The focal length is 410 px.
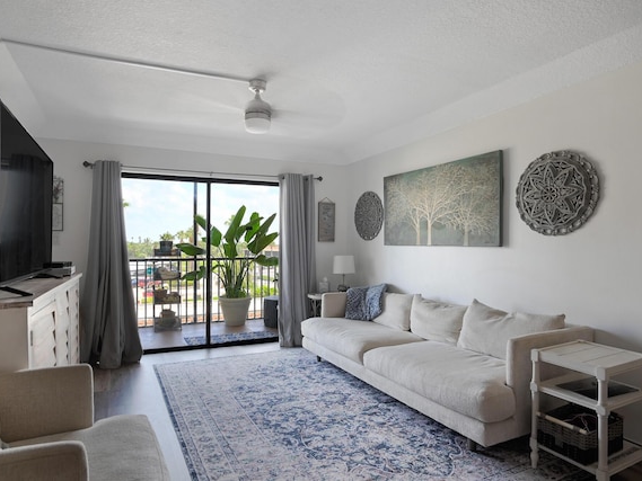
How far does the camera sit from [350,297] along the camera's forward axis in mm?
4617

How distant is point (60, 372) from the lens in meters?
1.87

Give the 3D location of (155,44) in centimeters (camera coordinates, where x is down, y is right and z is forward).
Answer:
(-121, -102, 252)

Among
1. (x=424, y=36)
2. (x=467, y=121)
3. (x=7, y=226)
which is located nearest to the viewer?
(x=7, y=226)

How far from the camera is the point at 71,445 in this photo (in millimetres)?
1232

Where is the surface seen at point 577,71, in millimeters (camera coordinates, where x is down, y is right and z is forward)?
(-1126, 1701, 2809)

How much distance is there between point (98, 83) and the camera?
10.4 feet

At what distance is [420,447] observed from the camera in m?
2.59

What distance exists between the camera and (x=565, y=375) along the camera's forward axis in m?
2.54

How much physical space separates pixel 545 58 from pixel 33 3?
304cm

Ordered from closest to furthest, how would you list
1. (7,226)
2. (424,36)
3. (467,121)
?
(7,226) → (424,36) → (467,121)

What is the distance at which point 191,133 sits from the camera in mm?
4643

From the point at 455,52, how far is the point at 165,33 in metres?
1.80

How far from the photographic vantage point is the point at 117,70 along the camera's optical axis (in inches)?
114

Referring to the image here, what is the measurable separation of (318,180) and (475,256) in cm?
249

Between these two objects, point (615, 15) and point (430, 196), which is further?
point (430, 196)

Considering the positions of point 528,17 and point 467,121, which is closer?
point 528,17

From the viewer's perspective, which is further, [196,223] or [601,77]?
[196,223]

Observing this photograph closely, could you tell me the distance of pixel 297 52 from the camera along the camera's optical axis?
2.65 m

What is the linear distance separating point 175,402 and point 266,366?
44.2 inches

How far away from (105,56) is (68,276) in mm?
1680

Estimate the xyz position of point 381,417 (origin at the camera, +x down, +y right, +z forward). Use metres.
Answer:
(1.29, 0.44, 3.03)

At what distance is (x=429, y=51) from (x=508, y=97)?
0.99 meters
